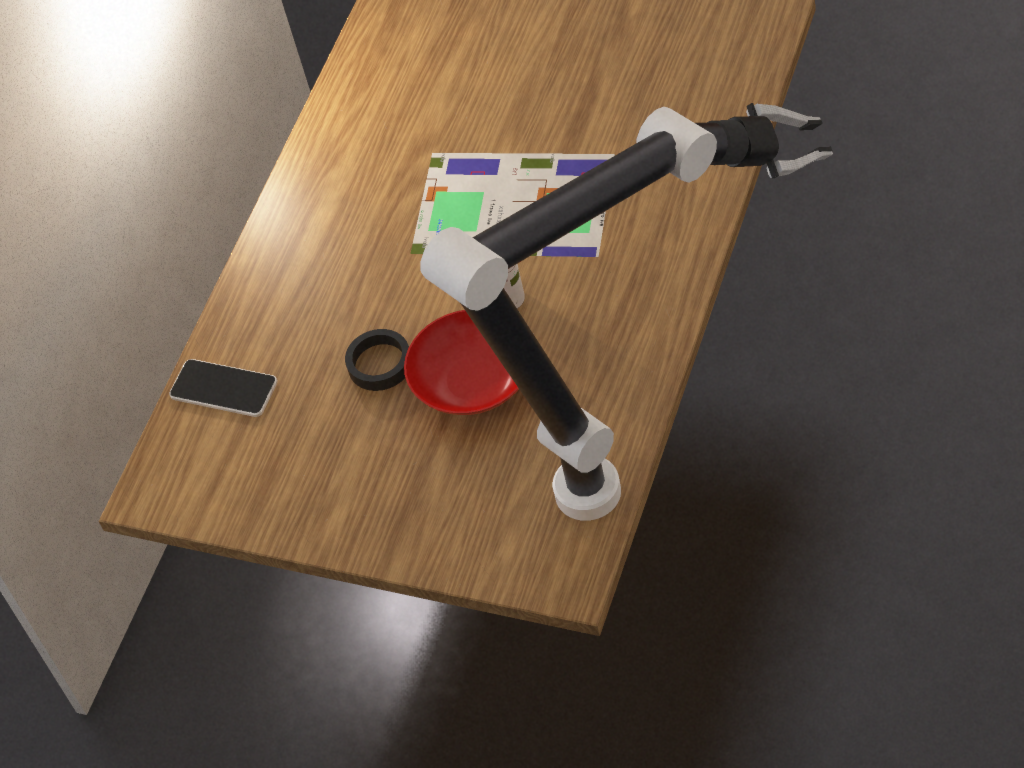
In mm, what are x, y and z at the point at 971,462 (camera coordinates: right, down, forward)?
(802, 137, 4030)

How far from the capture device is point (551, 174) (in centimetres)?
364.9

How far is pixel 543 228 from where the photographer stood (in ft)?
9.23

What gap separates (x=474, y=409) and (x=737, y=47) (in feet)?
2.66

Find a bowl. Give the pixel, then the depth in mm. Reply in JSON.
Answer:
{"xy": [456, 368], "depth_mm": 3443}

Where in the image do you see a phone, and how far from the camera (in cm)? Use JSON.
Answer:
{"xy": [223, 387], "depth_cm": 348.3}

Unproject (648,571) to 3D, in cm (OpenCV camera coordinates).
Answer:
(23.6, 32.5, 399.7)

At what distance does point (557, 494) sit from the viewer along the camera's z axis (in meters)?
3.25

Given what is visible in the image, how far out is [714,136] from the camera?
3.01m

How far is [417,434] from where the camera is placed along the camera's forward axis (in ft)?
11.11

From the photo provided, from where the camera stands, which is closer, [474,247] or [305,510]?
[474,247]

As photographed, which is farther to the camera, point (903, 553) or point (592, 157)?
point (903, 553)

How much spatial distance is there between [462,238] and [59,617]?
141.4 cm

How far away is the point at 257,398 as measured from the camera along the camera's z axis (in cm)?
346.0

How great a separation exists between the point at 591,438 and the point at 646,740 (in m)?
0.87

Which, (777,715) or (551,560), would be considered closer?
(551,560)

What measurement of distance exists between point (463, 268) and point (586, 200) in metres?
0.23

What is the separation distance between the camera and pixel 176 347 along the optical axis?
4083 mm

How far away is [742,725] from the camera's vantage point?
3.79 m
